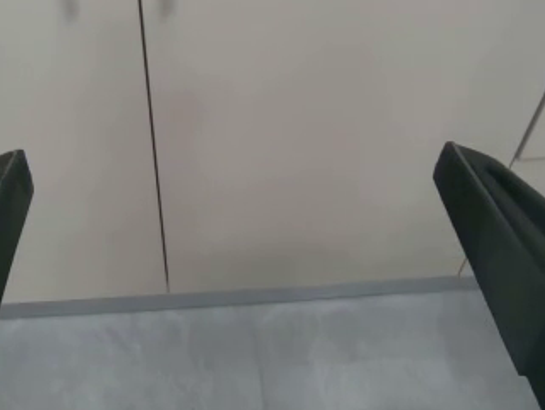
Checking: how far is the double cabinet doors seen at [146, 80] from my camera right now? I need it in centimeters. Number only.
49.4
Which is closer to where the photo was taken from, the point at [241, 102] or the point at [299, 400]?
point at [241, 102]
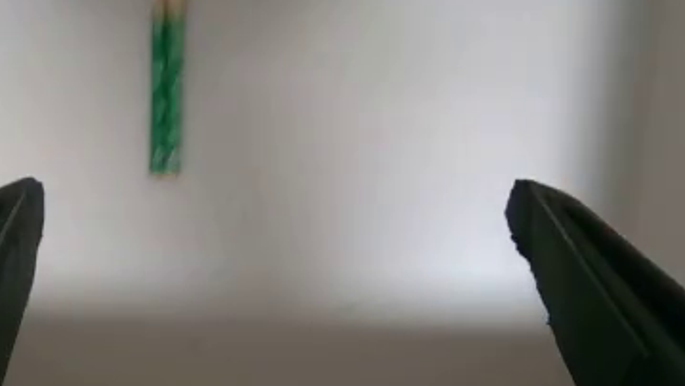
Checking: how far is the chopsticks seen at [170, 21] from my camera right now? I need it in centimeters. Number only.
27.7
